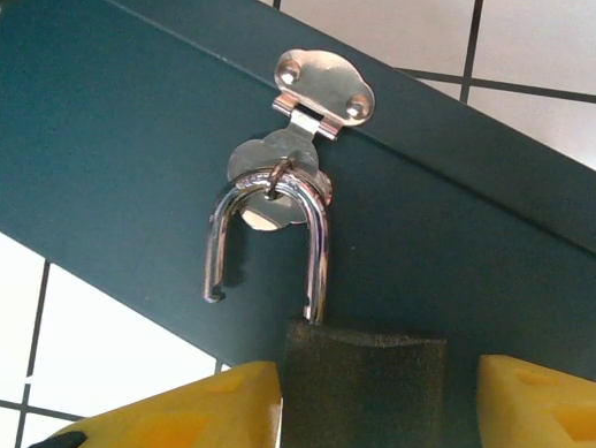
Operator: In top-left-origin pixel coordinates, is the y of the small padlock seen at 364,401 minus the y of the silvery metal hasp seen at 323,90 positive or negative?
Robot: Positive
Operator: If y grows downward from the top of the photo, does the small padlock seen at 364,401 have a bigger y than the silvery metal hasp seen at 323,90?
Robot: Yes
